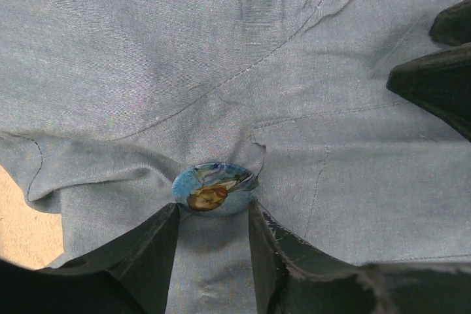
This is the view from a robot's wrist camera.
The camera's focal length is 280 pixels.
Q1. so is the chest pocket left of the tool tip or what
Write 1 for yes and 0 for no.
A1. 0

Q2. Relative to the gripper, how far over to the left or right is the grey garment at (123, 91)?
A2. left 3.8 centimetres

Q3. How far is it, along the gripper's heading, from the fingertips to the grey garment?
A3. 2.3 centimetres

